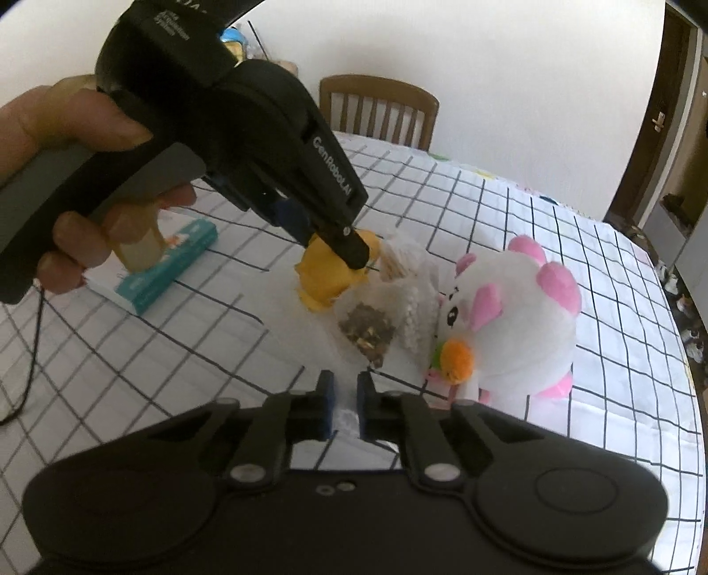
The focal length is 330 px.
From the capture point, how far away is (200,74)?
0.264ft

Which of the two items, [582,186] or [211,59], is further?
[582,186]

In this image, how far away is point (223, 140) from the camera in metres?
0.109

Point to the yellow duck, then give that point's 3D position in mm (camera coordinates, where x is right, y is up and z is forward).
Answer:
(328,279), at (-12, 14, 205)

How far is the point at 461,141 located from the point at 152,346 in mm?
1164

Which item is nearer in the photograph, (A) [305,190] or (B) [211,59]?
(B) [211,59]

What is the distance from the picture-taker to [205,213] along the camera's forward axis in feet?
1.101

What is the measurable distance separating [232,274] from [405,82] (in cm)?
105.4

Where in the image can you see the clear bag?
(390, 310)

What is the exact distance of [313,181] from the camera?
0.122 metres

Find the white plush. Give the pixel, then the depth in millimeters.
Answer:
[518, 319], 151 millimeters

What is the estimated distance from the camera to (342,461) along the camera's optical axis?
17.2cm

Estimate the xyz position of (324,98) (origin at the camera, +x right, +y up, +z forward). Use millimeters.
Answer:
(-80, 735, 1025)

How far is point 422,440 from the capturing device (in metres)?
0.069

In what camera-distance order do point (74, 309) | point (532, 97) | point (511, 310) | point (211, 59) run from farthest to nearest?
point (532, 97), point (74, 309), point (511, 310), point (211, 59)

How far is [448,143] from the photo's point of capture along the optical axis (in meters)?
1.057

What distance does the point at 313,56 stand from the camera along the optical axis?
97.8cm

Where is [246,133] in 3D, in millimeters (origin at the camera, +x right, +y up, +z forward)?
(-37, 61, 105)

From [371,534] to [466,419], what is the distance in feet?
0.148

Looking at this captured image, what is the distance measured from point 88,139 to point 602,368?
357 mm
